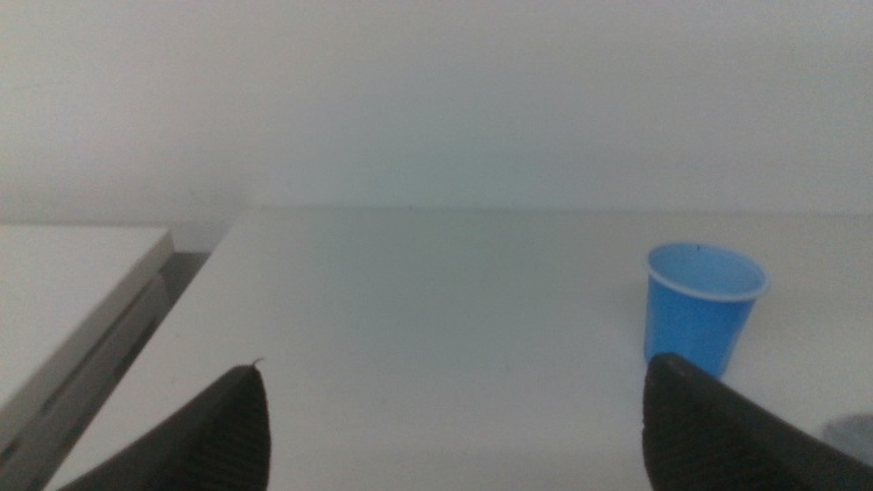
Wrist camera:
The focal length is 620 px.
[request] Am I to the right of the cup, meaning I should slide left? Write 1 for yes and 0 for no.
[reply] 0
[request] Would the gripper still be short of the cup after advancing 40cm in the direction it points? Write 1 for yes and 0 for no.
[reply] 0
